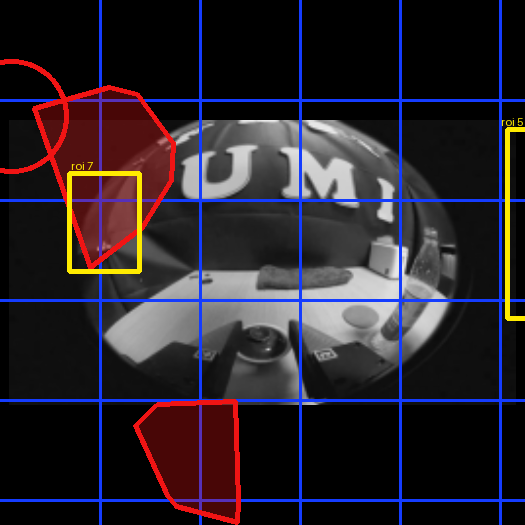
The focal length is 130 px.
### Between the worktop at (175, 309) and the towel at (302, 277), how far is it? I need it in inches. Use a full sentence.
The 3D distance between the towel at (302, 277) and the worktop at (175, 309) comes to 17.4 inches.

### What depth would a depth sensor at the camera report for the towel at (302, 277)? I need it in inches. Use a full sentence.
In this image, the depth of the towel at (302, 277) is roughly 18.2 inches.

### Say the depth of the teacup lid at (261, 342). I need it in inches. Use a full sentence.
The teacup lid at (261, 342) appears at a camera distance of 4.8 inches.

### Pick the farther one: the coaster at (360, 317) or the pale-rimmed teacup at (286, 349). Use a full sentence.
Looking at the coaster at (360, 317) and the pale-rimmed teacup at (286, 349), the one further back is the coaster.

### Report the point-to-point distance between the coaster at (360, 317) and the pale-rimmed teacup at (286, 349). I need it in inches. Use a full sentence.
The pale-rimmed teacup at (286, 349) lies at a distance from the coaster at (360, 317) of about 8.5 inches.

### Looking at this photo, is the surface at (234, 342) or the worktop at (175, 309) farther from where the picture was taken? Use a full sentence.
Between the surface at (234, 342) and the worktop at (175, 309), the more distant from the lens is the worktop at (175, 309).

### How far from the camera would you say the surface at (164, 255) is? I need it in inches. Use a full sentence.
The range from the camera to the surface at (164, 255) is 19.9 inches.

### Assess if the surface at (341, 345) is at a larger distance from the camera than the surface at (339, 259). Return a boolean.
False

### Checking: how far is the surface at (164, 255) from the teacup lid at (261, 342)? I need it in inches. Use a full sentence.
Between the surface at (164, 255) and the teacup lid at (261, 342), the distance is 25.6 inches.

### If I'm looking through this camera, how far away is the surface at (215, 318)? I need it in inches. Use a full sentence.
The depth of the surface at (215, 318) is 10.0 inches.

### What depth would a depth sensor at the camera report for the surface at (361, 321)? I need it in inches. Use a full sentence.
From the lens, the surface at (361, 321) is about 7.3 inches away.

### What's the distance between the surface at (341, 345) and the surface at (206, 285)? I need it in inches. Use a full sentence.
A string stretched from the surface at (341, 345) to the surface at (206, 285) would measure 19.3 inches.

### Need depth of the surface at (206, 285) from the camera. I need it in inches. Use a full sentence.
The range from the camera to the surface at (206, 285) is 18.2 inches.

